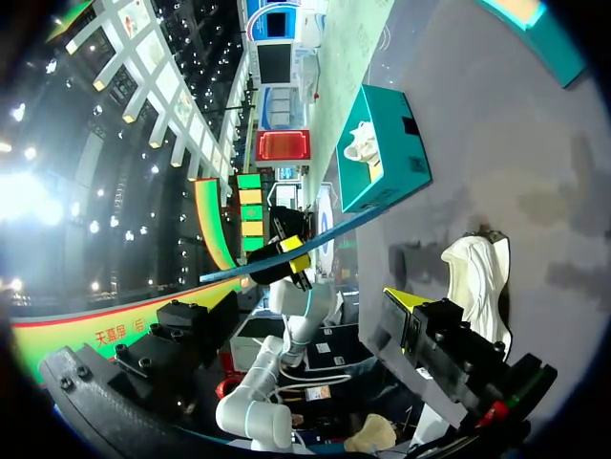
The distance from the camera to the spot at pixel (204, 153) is 734 centimeters.
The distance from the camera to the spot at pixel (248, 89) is 816 centimeters.
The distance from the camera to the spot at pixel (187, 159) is 643 centimeters.
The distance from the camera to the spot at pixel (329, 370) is 167 centimeters.
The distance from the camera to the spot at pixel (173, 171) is 583 centimeters.
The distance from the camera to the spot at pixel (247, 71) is 781 centimeters.
